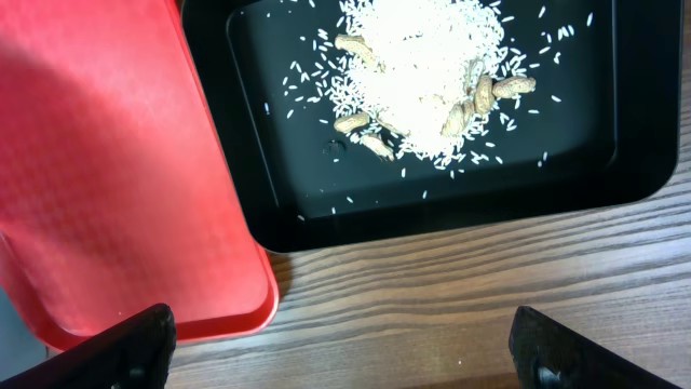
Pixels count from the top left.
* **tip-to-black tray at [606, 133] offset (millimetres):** right 175, up 12, forward 156
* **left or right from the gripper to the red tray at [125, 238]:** left
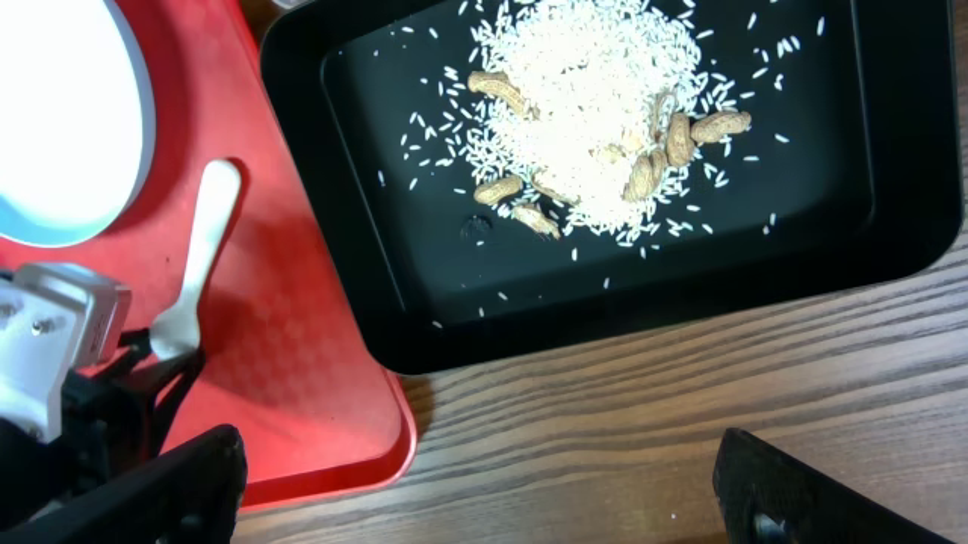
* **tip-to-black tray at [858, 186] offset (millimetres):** right 178, up 12, forward 154
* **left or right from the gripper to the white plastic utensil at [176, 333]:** left
